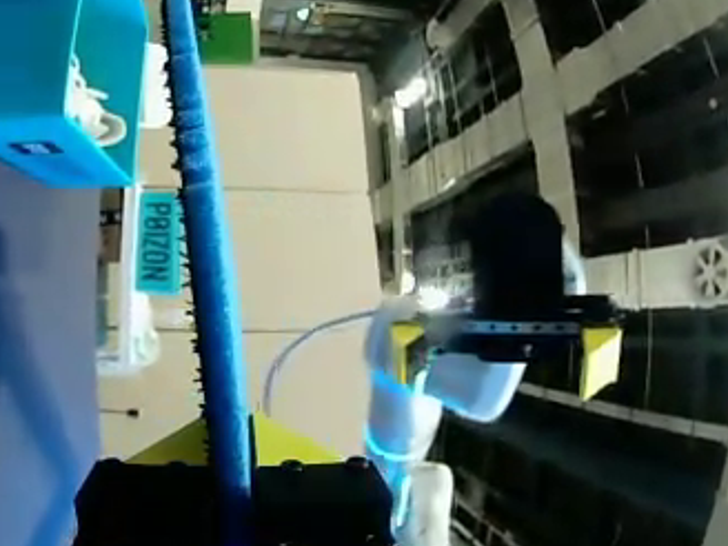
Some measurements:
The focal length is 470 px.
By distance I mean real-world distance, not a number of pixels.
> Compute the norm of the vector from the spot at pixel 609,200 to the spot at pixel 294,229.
421 cm.
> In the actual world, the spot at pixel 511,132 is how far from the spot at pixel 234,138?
465 cm.
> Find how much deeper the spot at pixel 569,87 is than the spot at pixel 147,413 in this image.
317 cm.
